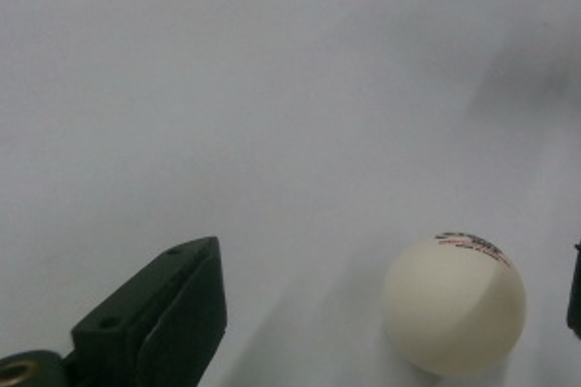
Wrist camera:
Please work out how wide the white ball is. Report lengths in cm. A rough figure will do.
Maybe 4 cm.
Camera-to-white ball range, in cm? A rough figure will do.
Estimated at 11 cm.
